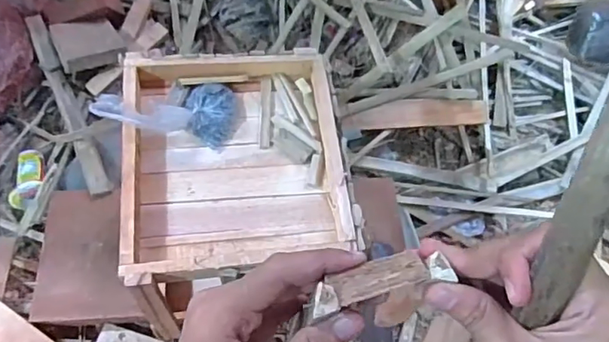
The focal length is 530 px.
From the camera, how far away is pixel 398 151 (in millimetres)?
953

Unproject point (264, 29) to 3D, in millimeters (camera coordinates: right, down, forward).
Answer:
(-81, -288, 1072)

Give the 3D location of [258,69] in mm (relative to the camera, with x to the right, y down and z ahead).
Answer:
(-57, -124, 642)

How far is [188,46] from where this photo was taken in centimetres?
99.0

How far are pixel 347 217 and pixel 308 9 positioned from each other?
2.070 feet

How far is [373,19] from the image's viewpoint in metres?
0.970

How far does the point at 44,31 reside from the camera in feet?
3.047

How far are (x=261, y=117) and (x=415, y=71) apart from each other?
484 mm

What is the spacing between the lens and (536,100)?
100.8 cm

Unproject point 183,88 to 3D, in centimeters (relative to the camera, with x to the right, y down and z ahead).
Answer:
(-14.2, -9.7, 61.9)

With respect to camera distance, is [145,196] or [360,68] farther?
[360,68]

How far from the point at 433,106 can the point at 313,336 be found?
0.732m

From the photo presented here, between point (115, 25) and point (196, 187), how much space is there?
545 mm

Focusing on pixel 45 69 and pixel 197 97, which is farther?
pixel 45 69

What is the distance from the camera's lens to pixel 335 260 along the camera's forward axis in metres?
0.259

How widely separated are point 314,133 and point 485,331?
0.383m

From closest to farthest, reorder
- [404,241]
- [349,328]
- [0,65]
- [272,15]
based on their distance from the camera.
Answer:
[349,328] < [404,241] < [0,65] < [272,15]

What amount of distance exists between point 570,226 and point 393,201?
602 mm

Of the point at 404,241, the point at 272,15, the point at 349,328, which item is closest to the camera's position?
the point at 349,328

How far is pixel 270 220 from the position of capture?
0.564 meters

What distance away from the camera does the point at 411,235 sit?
32.33 inches

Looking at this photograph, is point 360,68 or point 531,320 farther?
point 360,68

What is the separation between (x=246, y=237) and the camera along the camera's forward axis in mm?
556
